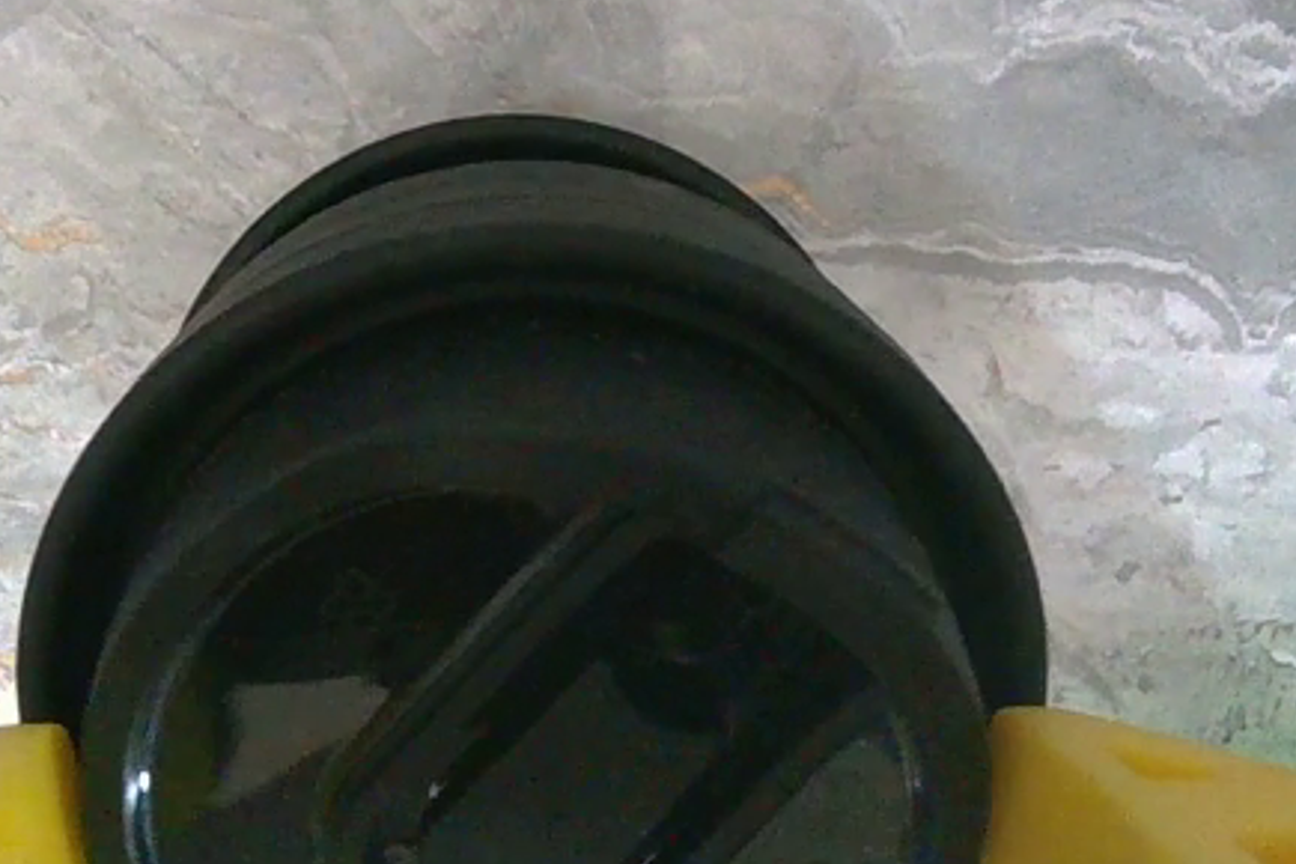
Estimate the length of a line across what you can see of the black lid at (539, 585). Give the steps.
Real size ≈ 8.4 cm
Edges: (31, 585), (1035, 585)
Size in the image = 1035 − 31 = 1004 px
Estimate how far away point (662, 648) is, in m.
0.084
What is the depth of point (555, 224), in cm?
9.0
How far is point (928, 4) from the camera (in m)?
0.157
